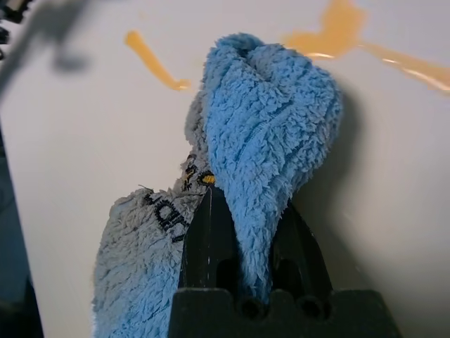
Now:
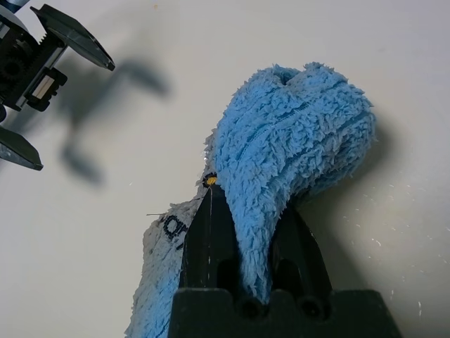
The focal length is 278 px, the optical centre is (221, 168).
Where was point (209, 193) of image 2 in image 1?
on the gripper
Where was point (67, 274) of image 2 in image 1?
[73, 132]
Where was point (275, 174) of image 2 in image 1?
moved
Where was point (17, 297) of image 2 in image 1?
[38, 166]
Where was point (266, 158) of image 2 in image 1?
moved
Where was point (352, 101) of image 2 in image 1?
moved
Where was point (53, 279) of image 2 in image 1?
[64, 140]
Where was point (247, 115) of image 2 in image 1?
moved
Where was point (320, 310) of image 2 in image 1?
on the gripper
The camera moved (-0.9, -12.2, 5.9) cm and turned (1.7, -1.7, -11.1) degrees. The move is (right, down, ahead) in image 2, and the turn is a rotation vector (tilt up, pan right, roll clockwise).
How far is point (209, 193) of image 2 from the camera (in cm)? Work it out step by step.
In image 1: it moves with the camera, so can't triangulate
Depth: about 10.0 cm
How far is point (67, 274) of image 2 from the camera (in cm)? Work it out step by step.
In image 1: (73, 132)
Lens distortion: small
Without the rotation = (73, 132) rotated by (-1.7, 1.7, 11.1) degrees = (93, 114)
Shift in y = 114 - 274 = -160 px
Pixels from centre = 114 - 168 = -54 px
Depth = (focal length * move down - pixels from centre * move ahead) / shift = (278 * (-12.2) - (-54) * 5.9) / (-160) = (-3391.6 - (-318.6)) / (-160) = -3073 / (-160) = 19.2 cm
